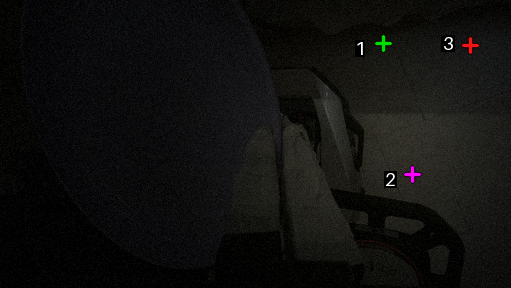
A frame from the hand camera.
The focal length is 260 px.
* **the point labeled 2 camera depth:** 1006 mm.
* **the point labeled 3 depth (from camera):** 830 mm.
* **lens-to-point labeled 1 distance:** 929 mm.
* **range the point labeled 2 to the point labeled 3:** 484 mm.
